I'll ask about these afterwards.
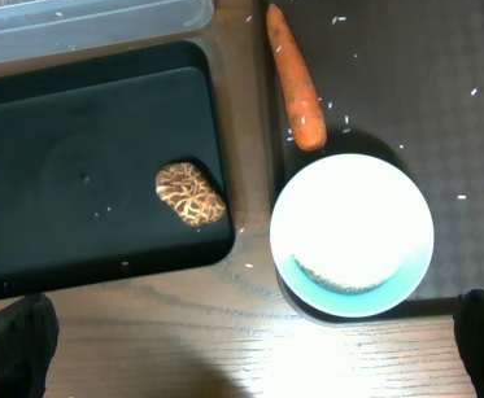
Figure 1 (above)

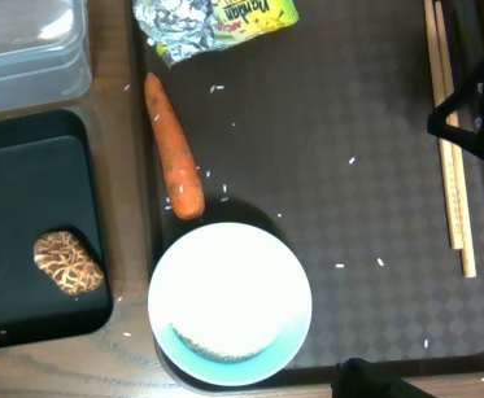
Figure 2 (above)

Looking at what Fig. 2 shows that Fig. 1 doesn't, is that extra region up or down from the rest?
up
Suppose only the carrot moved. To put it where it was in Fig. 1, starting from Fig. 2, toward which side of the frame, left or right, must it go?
right
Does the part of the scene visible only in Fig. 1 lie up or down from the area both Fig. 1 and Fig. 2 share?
down
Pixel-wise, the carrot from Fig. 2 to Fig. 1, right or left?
right
